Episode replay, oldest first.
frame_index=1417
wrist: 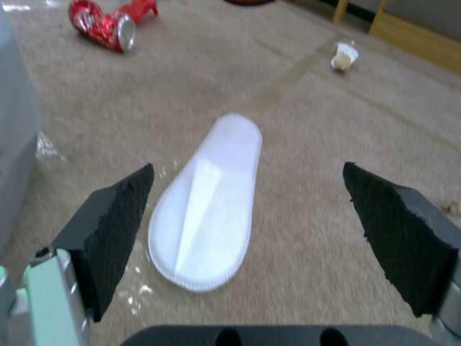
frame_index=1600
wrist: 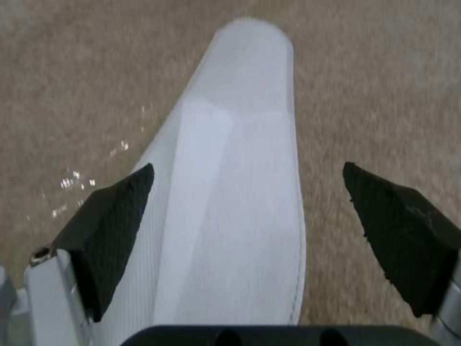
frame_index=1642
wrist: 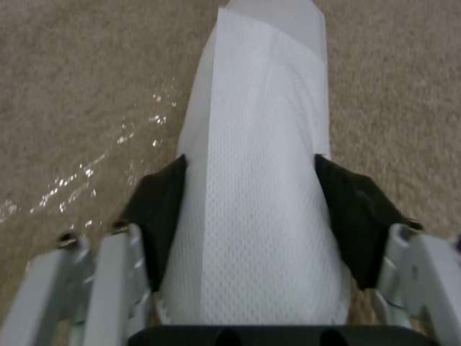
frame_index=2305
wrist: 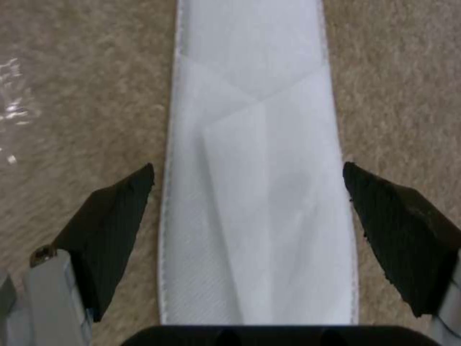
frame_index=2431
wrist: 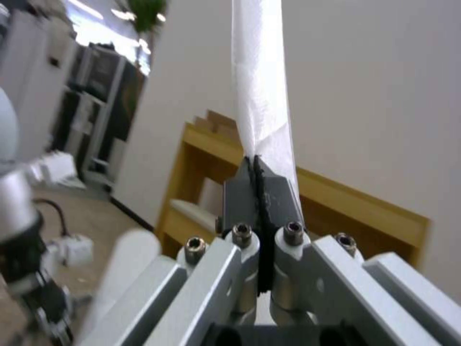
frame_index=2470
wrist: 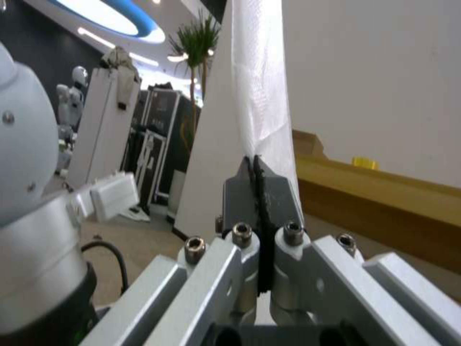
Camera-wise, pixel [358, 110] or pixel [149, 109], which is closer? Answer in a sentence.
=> Pixel [358, 110] is closest.
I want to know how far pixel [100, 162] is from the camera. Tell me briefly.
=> 2.311m, roughly.
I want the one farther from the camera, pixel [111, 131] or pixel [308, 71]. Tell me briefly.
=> Farther: pixel [111, 131]
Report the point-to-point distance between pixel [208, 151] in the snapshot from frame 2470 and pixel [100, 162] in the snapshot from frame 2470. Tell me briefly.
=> Estimated: 1.070m.
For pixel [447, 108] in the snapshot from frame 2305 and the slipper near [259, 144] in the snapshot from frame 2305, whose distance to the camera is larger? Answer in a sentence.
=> Pixel [447, 108] in the snapshot from frame 2305 is farther.
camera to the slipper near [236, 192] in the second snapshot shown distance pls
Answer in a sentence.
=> That's 0.142m.
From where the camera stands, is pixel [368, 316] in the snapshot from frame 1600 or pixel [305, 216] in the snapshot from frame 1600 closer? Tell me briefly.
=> Pixel [368, 316] in the snapshot from frame 1600, it seems.
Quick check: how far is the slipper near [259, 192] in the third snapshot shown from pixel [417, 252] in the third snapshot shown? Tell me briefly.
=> approx 0.055m
